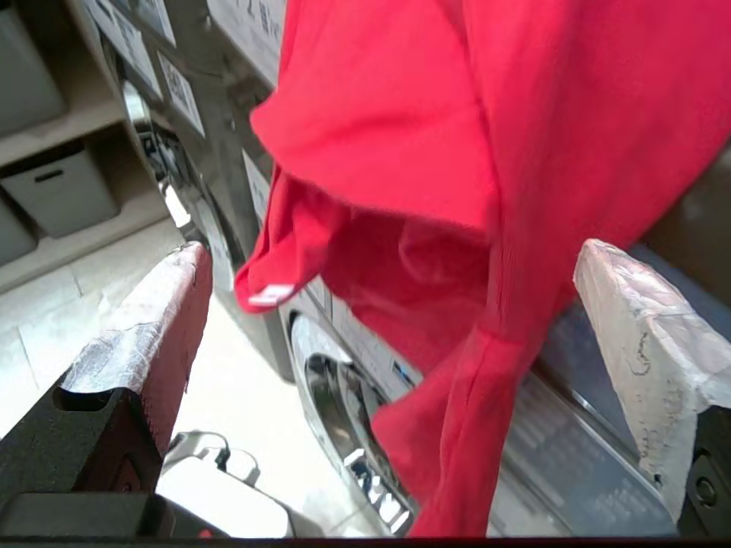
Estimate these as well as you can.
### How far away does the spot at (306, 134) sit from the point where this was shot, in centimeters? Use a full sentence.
The range from the camera to the spot at (306, 134) is 17.5 centimeters.

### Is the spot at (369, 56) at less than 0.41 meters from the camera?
Yes

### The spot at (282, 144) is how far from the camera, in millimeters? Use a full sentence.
The range from the camera to the spot at (282, 144) is 180 millimeters.

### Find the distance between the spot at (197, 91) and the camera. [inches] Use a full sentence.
The spot at (197, 91) sits 23.4 inches from the camera.

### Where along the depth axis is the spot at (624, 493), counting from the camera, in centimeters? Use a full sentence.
The spot at (624, 493) is at a depth of 25.3 centimeters.

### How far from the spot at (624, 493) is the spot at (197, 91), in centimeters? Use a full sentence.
The segment joining the spot at (197, 91) and the spot at (624, 493) has a length of 58.1 centimeters.

